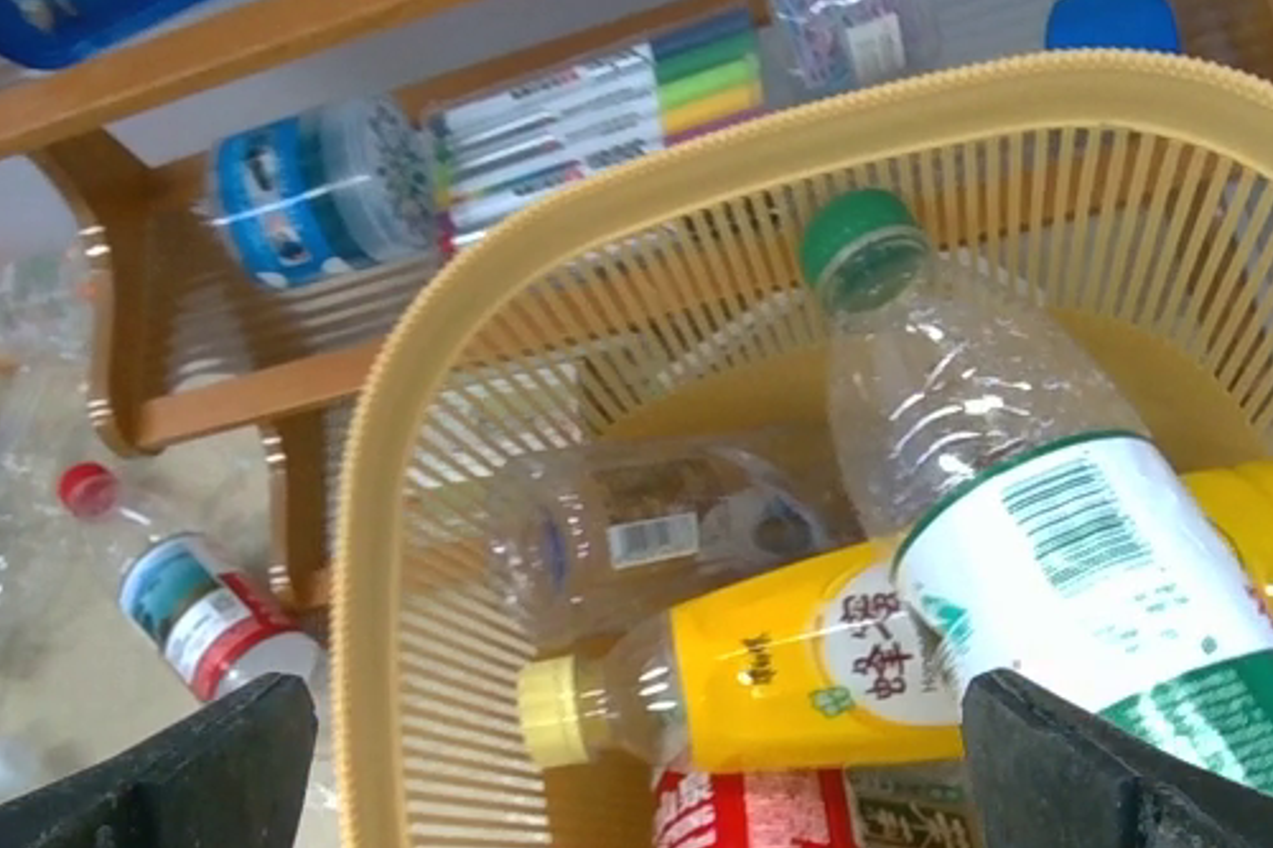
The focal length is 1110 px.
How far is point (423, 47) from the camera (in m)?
0.451
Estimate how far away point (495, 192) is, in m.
0.449
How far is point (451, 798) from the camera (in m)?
0.283
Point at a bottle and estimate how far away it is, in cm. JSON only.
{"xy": [1073, 581], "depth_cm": 20.7}
